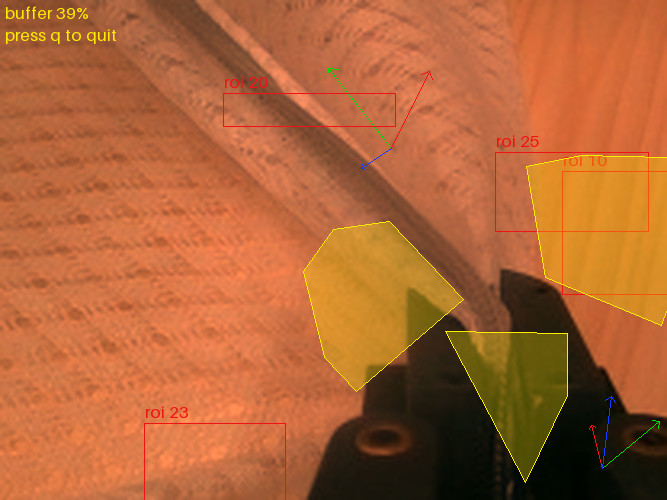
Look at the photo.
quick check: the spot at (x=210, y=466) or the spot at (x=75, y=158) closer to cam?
the spot at (x=210, y=466)
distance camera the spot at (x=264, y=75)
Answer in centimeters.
~13.9 cm
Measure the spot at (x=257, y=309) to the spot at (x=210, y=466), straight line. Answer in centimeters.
~2.5 cm
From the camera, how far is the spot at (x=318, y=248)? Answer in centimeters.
~11.9 cm
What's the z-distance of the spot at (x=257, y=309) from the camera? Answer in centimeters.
~10.7 cm
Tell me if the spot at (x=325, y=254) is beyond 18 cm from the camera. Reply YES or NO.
NO
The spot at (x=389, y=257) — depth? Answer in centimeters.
~11.1 cm
